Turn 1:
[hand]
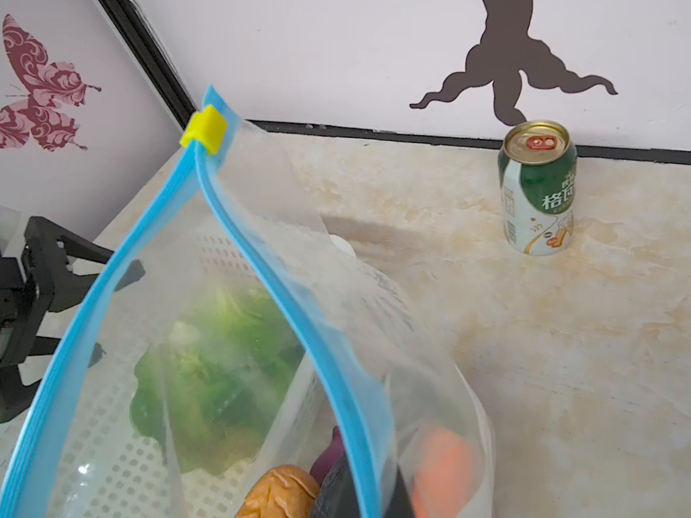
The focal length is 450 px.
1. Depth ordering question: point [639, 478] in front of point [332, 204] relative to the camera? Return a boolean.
true
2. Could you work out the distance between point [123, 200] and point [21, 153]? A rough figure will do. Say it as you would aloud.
sixteen centimetres
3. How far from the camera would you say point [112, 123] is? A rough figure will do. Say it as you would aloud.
seventy-six centimetres
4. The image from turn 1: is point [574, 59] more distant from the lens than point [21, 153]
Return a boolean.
false
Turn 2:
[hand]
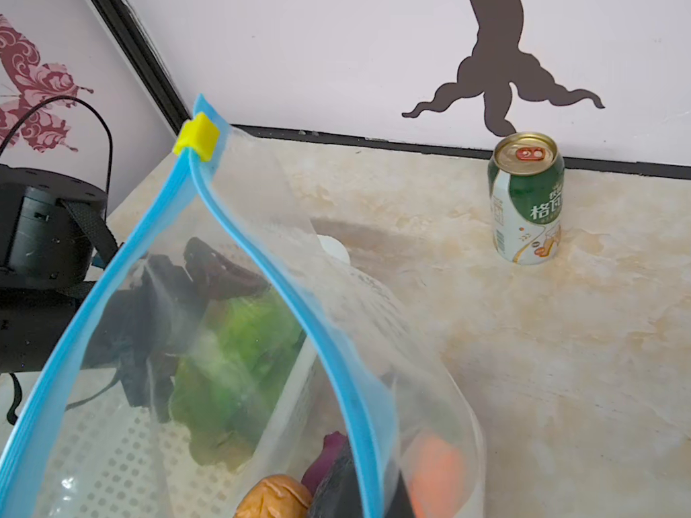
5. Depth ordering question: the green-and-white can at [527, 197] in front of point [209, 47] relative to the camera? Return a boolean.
true
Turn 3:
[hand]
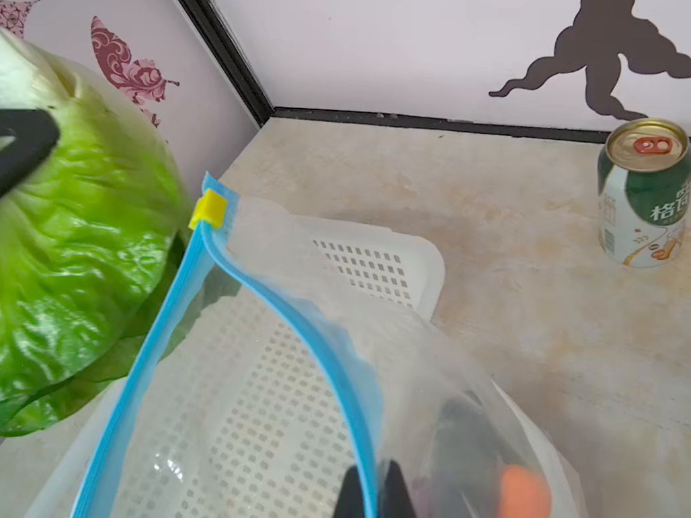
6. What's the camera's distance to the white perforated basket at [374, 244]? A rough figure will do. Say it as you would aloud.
forty centimetres
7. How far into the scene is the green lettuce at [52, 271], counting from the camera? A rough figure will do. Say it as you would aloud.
nineteen centimetres
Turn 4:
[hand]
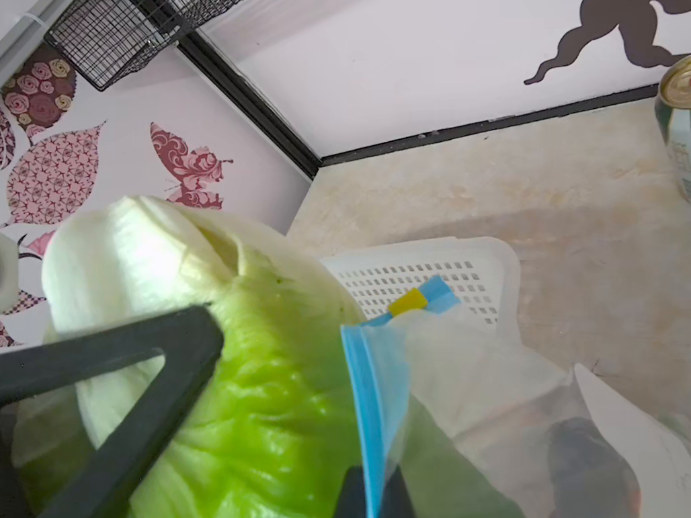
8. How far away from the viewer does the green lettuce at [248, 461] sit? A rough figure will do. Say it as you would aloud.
twelve centimetres
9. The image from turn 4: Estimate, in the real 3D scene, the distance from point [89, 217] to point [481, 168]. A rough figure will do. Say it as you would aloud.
forty-nine centimetres
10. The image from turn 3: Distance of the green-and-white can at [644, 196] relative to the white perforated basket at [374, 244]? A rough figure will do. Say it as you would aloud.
twenty-one centimetres
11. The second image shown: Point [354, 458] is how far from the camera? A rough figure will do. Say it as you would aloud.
eight centimetres
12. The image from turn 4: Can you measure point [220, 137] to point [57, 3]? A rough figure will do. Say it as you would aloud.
twenty-eight centimetres
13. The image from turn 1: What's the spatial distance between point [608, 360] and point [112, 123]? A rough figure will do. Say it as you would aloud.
seventy-eight centimetres
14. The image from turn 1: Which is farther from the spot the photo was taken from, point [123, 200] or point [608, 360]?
point [123, 200]
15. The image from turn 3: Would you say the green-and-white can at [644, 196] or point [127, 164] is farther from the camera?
the green-and-white can at [644, 196]
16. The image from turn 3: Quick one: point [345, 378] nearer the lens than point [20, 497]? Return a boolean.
true
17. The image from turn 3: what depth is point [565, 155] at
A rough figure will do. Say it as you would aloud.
forty-nine centimetres
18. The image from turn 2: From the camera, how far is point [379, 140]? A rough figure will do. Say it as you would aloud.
sixty-seven centimetres
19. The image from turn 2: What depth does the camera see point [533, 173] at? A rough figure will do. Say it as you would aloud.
thirty-seven centimetres
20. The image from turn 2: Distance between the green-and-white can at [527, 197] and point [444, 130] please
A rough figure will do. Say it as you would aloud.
twenty-six centimetres
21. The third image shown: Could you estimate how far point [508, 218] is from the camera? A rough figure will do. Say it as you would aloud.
forty-eight centimetres
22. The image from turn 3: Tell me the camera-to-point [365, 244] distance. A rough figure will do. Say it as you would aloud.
forty-one centimetres
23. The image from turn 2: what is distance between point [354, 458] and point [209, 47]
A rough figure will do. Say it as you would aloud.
seventy-five centimetres
